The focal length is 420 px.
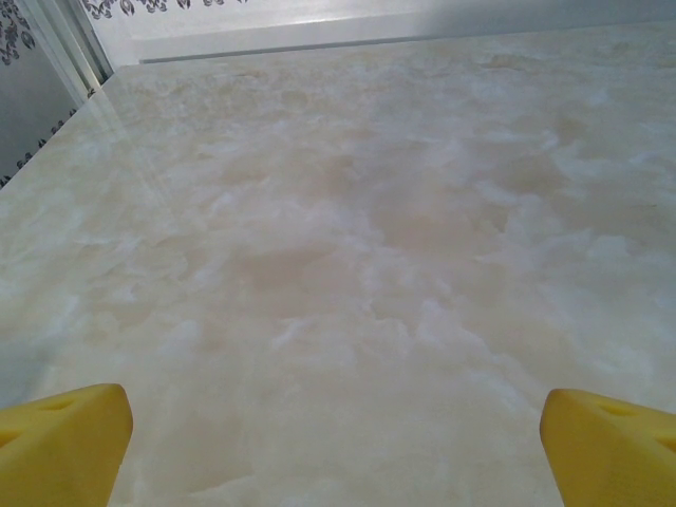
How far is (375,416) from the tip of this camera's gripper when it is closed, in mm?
67

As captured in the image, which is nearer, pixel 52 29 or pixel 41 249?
pixel 41 249

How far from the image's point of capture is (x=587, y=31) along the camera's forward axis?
0.35 m

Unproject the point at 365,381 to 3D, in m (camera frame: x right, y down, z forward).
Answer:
(0.014, 0.049, 0.163)

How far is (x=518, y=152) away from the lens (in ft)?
0.81

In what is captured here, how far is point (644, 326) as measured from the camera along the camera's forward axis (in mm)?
164

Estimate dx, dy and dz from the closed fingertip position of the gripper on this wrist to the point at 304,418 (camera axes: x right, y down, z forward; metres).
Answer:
(-0.011, 0.027, 0.063)

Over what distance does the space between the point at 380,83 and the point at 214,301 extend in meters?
0.22

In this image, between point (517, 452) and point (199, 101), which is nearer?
point (517, 452)

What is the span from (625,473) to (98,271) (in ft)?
0.77

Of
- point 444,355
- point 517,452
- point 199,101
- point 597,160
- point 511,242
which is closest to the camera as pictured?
point 517,452

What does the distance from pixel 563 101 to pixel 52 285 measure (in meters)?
0.34

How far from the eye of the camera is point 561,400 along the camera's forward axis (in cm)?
8.6

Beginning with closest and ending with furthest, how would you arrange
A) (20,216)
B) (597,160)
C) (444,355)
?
(444,355)
(597,160)
(20,216)

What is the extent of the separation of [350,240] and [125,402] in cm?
14.1

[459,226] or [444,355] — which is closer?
[444,355]

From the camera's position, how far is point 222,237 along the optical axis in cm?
22.9

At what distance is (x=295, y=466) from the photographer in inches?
5.72

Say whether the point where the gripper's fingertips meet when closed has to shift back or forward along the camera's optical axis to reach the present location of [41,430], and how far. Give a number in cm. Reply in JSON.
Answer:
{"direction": "back", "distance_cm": 2.5}

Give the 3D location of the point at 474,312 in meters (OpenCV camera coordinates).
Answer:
(0.062, 0.024, 0.178)

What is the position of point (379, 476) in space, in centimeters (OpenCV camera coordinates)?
(1.7, 7.5, 14.0)

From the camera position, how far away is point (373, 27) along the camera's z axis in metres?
0.40

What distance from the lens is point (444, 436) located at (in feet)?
0.48

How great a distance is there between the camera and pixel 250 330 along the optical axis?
0.19 meters

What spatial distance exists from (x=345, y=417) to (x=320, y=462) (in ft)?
0.06

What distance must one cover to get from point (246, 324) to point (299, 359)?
32 mm

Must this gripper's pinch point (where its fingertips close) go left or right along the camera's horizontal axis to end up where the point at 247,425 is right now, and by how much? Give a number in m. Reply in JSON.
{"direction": "left", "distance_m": 0.032}
